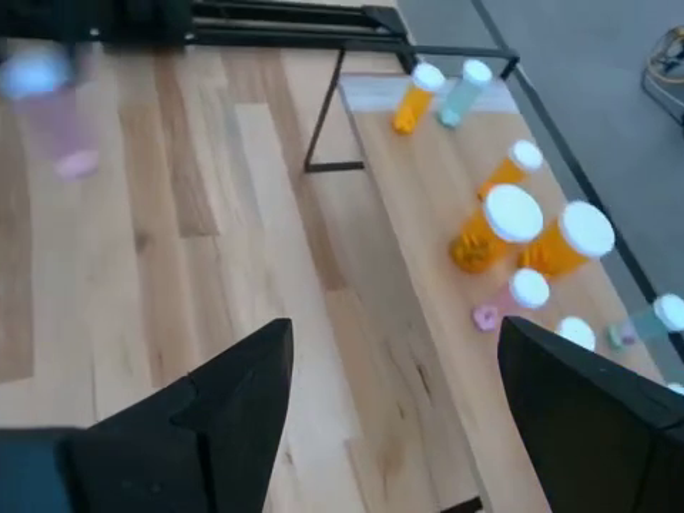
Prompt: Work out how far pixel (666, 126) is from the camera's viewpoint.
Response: 255.5 cm

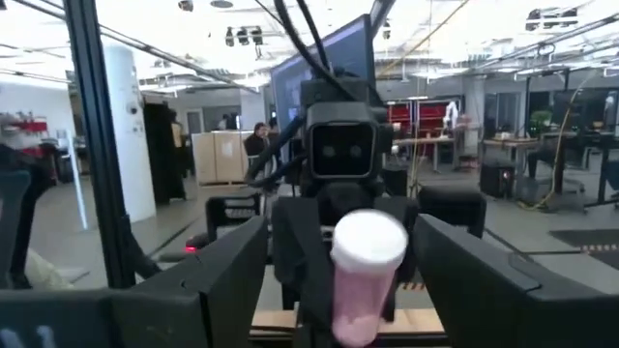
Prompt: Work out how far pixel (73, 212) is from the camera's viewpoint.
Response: 435.9 cm

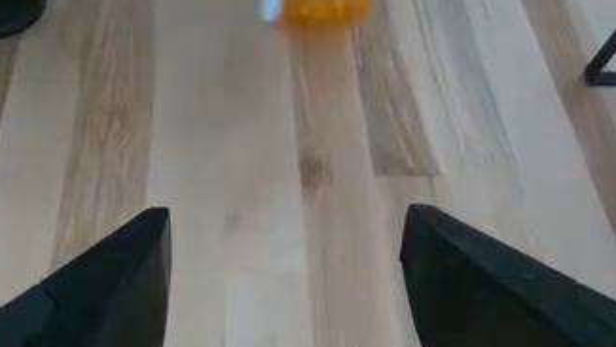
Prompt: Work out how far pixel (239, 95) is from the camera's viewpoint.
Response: 38.2 cm

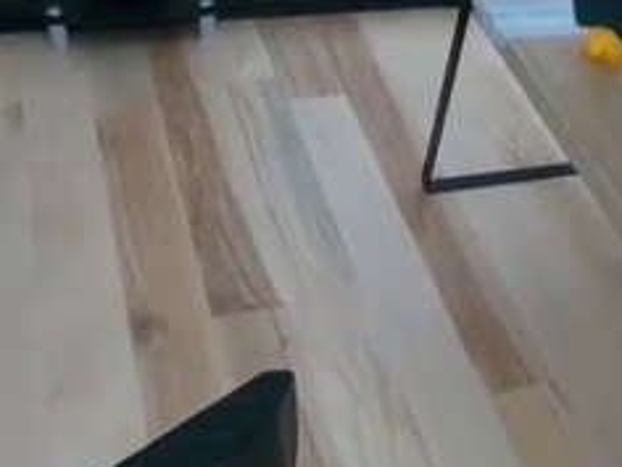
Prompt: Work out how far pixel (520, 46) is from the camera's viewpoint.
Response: 42.4 cm

